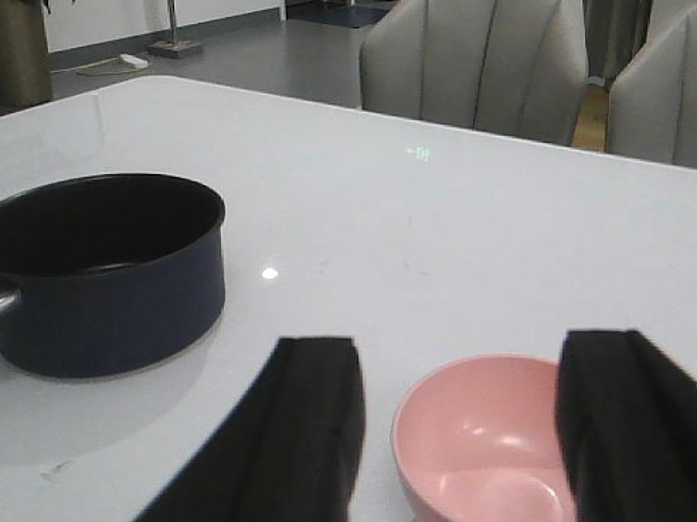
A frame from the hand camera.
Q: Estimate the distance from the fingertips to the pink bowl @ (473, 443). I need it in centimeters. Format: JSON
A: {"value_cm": 32.0}
